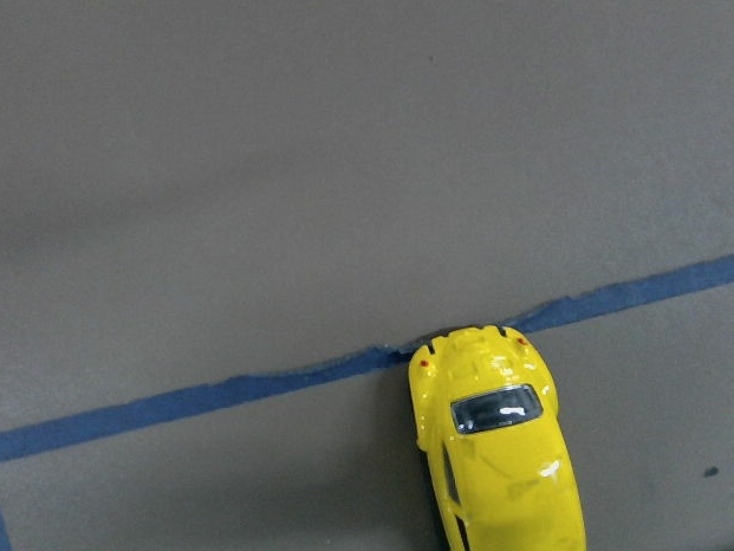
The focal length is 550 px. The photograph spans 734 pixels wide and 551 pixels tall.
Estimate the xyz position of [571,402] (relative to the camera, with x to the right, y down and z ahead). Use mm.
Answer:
(74, 46, 198)

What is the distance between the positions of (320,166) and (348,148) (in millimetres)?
11

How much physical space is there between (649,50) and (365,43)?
0.10 metres

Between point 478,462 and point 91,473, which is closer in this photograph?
point 478,462

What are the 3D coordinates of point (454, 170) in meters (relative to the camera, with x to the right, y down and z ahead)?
(0.031, -0.037, 0.192)

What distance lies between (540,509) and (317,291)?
0.10 metres

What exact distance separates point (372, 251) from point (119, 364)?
0.310 ft

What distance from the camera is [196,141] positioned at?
18.5cm

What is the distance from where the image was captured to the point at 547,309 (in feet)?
0.64

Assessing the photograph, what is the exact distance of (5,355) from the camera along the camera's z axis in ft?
0.60

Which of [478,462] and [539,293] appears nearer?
[478,462]

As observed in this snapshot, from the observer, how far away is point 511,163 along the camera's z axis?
193mm

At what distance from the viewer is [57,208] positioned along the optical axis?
183 mm

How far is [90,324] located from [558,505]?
0.518 feet

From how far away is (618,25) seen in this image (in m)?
0.19

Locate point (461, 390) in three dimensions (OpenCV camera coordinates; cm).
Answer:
(2.9, 3.5, 16.7)

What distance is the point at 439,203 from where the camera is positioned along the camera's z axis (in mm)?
192

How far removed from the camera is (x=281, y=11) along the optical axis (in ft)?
0.61

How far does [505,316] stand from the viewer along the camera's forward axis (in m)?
0.20

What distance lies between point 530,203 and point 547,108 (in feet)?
0.11
